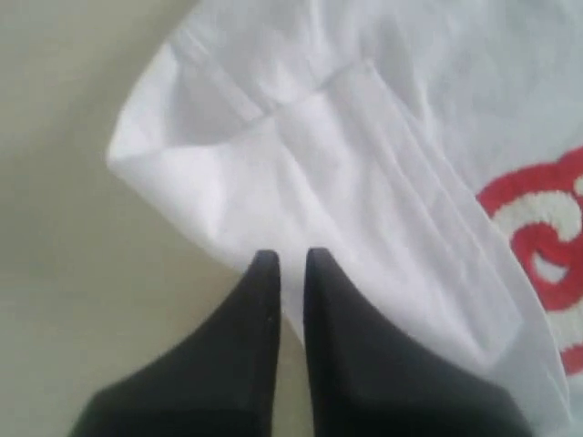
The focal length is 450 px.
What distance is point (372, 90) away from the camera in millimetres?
200

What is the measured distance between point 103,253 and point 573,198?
0.209 m

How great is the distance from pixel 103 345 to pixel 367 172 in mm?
137

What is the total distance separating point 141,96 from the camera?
202 millimetres

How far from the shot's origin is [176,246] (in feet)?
0.653

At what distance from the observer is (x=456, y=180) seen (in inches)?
7.79

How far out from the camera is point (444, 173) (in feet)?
0.650

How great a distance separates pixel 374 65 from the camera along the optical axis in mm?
203

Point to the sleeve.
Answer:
(274,174)

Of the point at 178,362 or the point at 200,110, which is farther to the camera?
the point at 200,110

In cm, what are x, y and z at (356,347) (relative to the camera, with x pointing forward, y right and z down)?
(8.0, 1.2, 2.6)

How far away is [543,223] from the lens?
19.9 cm

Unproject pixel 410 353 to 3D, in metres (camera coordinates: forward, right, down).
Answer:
(0.078, 0.021, 0.027)

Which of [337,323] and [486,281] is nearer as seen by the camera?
[337,323]

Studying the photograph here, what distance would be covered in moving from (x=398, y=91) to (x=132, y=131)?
120 mm

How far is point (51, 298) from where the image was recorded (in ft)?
0.646

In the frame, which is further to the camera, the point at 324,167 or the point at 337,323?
the point at 324,167

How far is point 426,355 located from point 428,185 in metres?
0.127
